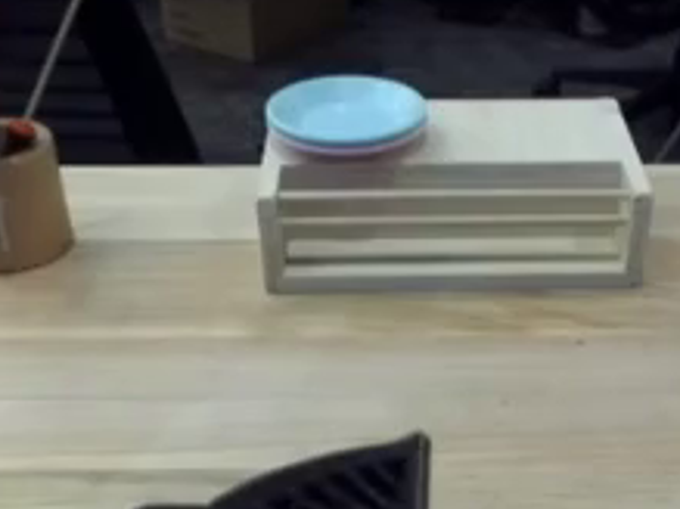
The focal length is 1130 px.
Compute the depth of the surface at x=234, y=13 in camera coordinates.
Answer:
315.4 cm
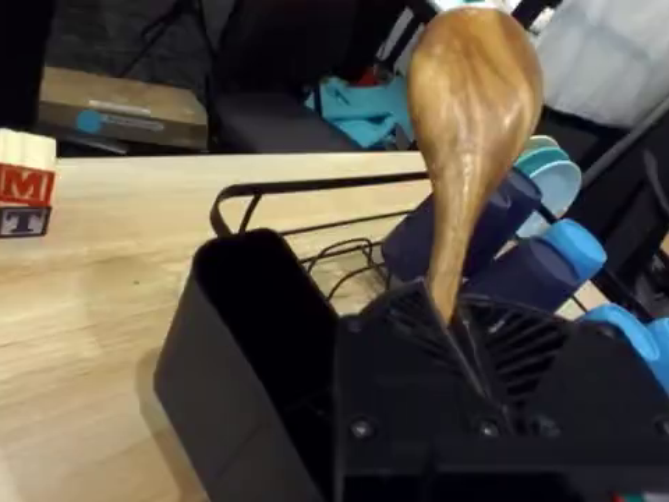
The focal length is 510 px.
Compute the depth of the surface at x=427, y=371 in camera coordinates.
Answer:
13.7 cm
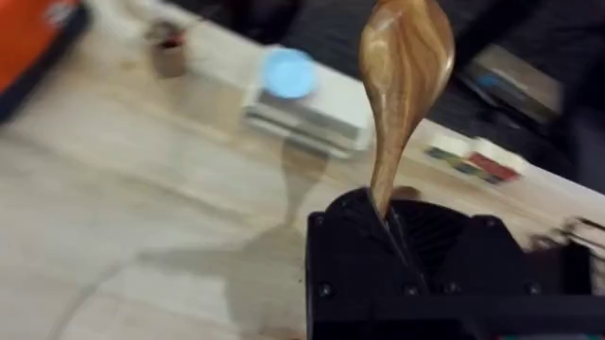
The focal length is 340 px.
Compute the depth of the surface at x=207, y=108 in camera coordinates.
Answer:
51.4 cm
